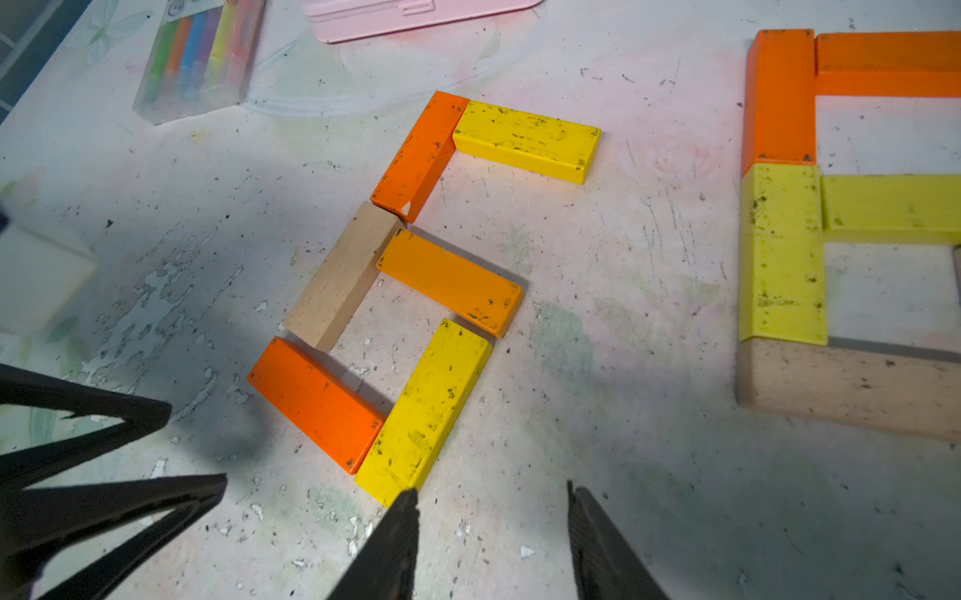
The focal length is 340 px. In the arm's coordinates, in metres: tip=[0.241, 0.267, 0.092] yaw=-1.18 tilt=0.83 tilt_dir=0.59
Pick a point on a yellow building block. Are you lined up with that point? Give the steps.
Yellow building block: pixel (412, 436)
Where the gripper would land if lowered vertically: (521, 476)
Error right in the image ~ -0.053 m
Error up in the image ~ 0.018 m
Image right, in the arm's axes = (cos(yaw), sin(yaw)) = (cos(-1.18), sin(-1.18)) = (0.381, -0.925)
Image up, in the arm's axes = (-sin(yaw), cos(yaw)) = (0.925, 0.381)
Move = error right * image right + error up * image up = -0.053 * (0.381, -0.925) + 0.018 * (0.925, 0.381) = (-0.004, 0.056) m
Target = tip + move = (0.241, 0.267) + (-0.004, 0.056) = (0.237, 0.323) m
Distance to move = sqrt((-0.004)**2 + 0.056**2) = 0.056 m
Lined up (within 0.02 m)? 0.056 >= 0.02, so no
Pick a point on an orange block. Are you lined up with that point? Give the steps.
Orange block: pixel (308, 394)
Where the gripper would land if lowered vertically: (521, 476)
Error right in the image ~ -0.116 m
Error up in the image ~ 0.038 m
Image right, in the arm's axes = (cos(yaw), sin(yaw)) = (cos(-1.18), sin(-1.18)) = (0.381, -0.925)
Image up, in the arm's axes = (-sin(yaw), cos(yaw)) = (0.925, 0.381)
Move = error right * image right + error up * image up = -0.116 * (0.381, -0.925) + 0.038 * (0.925, 0.381) = (-0.009, 0.122) m
Target = tip + move = (0.241, 0.267) + (-0.009, 0.122) = (0.232, 0.389) m
Distance to move = sqrt((-0.009)**2 + 0.122**2) = 0.122 m
Lined up (within 0.02 m)? 0.122 >= 0.02, so no
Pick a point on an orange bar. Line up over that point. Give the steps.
Orange bar: pixel (412, 176)
Where the gripper would land if lowered vertically: (521, 476)
Error right in the image ~ -0.063 m
Error up in the image ~ 0.167 m
Image right, in the arm's axes = (cos(yaw), sin(yaw)) = (cos(-1.18), sin(-1.18)) = (0.381, -0.925)
Image up, in the arm's axes = (-sin(yaw), cos(yaw)) = (0.925, 0.381)
Move = error right * image right + error up * image up = -0.063 * (0.381, -0.925) + 0.167 * (0.925, 0.381) = (0.130, 0.122) m
Target = tip + move = (0.241, 0.267) + (0.130, 0.122) = (0.371, 0.389) m
Distance to move = sqrt(0.130**2 + 0.122**2) = 0.178 m
Already lined up (within 0.02 m)? 0.178 >= 0.02, so no
